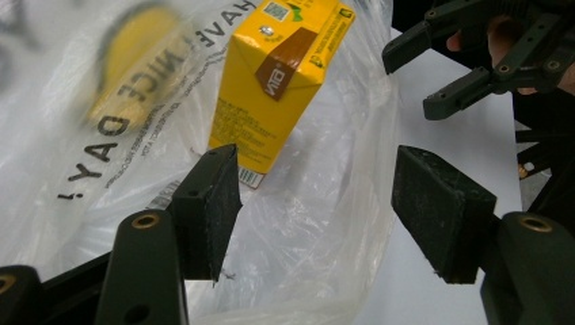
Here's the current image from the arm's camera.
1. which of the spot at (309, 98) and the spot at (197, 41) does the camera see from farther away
The spot at (197, 41)
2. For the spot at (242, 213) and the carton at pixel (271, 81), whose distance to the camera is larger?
The spot at (242, 213)
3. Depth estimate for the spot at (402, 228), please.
225 millimeters
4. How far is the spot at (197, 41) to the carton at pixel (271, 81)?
123 millimeters
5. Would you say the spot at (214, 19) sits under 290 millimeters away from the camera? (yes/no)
Yes
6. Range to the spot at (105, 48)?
173 millimeters
